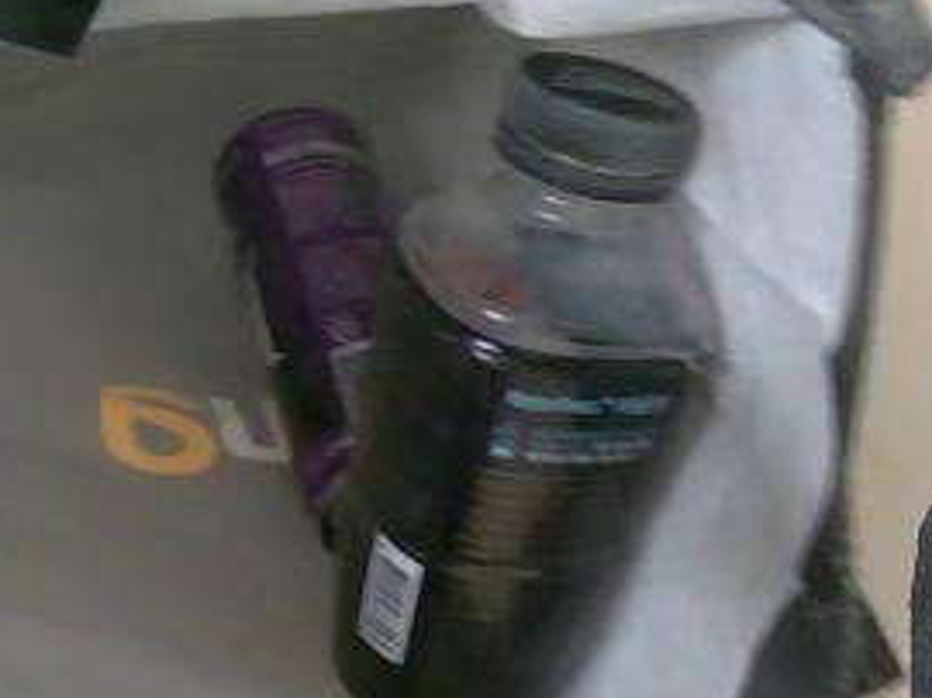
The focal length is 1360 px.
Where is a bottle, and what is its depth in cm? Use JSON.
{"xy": [547, 319], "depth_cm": 28.7}
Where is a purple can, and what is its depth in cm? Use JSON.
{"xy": [302, 181], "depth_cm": 43.5}
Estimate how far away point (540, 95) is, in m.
0.283
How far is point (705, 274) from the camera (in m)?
0.300
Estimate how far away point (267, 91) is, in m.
0.526
